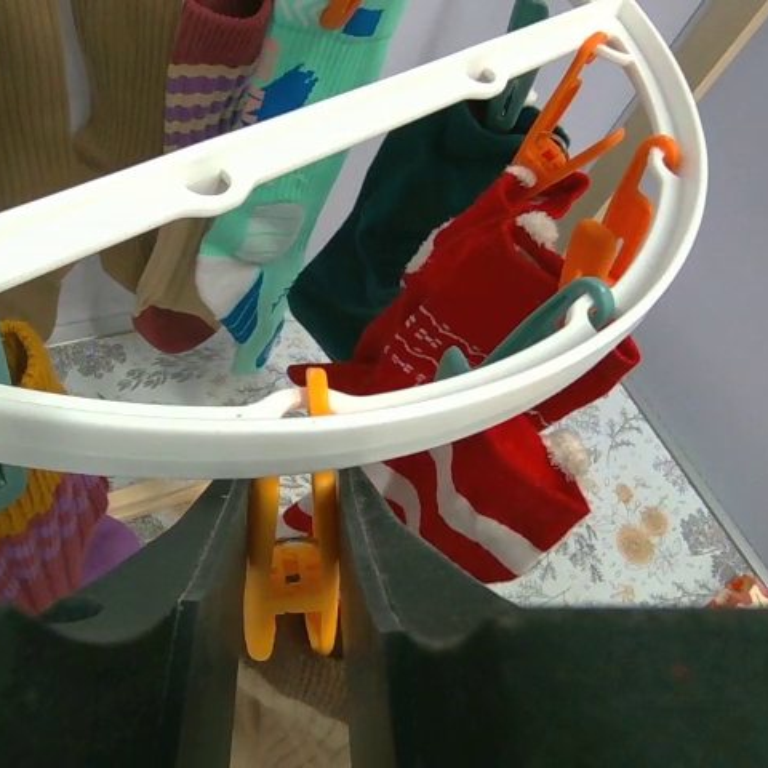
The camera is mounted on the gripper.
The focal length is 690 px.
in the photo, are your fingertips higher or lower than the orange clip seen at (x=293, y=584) higher
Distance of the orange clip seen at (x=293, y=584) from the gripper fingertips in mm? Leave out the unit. 24
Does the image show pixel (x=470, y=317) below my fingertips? no
